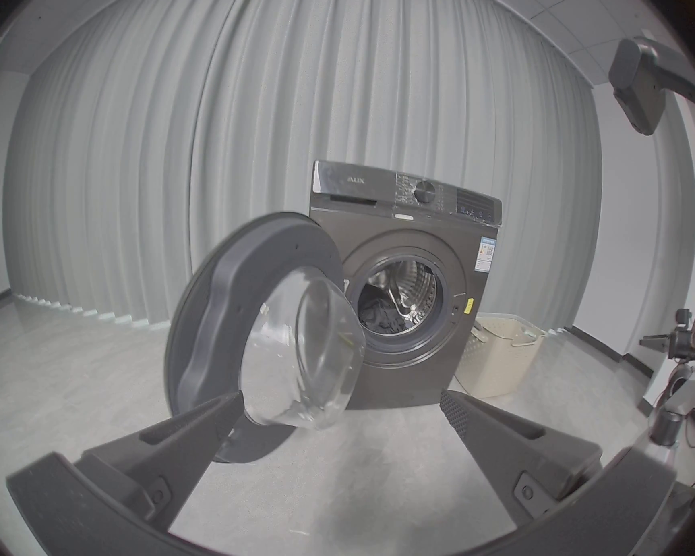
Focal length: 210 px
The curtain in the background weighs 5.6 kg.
Input: I want to know how far the door at column 301, row 351 is from the camera.
Output: 0.260 metres
Input: If I'm looking through this camera, how far away is the basket at column 503, row 354?
Output: 0.751 metres
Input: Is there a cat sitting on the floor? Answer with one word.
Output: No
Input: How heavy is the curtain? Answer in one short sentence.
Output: The curtain weighs 5.6 kg.
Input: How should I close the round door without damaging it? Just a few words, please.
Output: Push its rim gently until it latches.
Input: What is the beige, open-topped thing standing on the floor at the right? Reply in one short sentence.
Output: It is a plastic laundry basket.
Input: So is the surface at column 347, row 438 further from the camera than 1 metre, would you say?
Output: No
